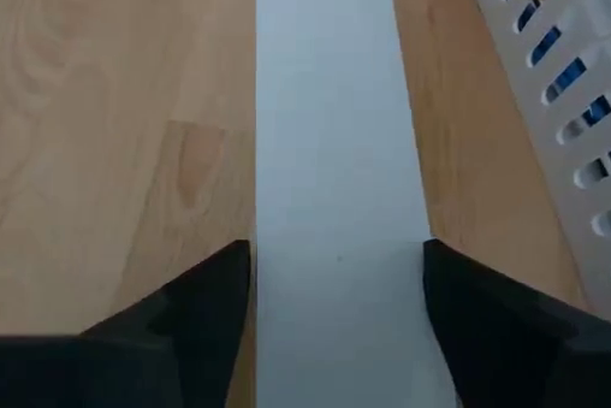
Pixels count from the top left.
The white strip @ <348, 353> is located 2.5 cm from the end effector's fingertips.
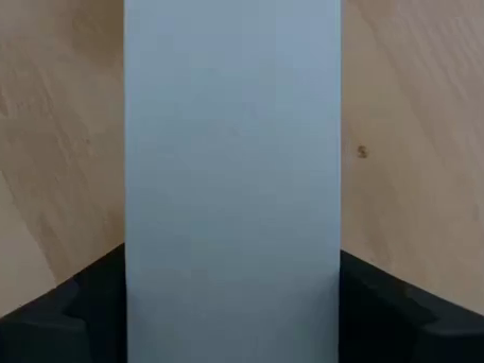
The white strip @ <231, 59> is located 5.7 cm from the end effector's fingertips.
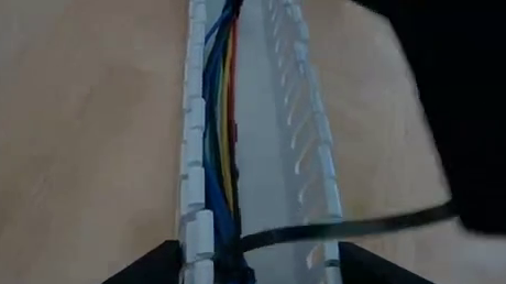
The long slotted plastic channel @ <274, 162> is located 7.3 cm from the end effector's fingertips.
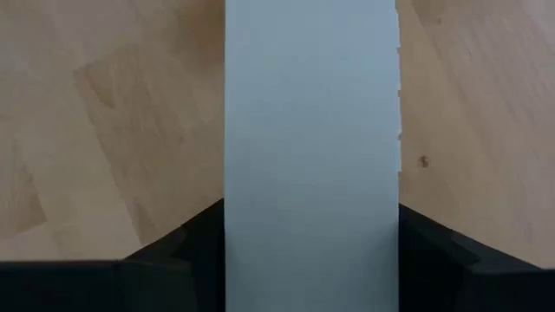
The white strip @ <313, 126> is located 4.0 cm from the end effector's fingertips.
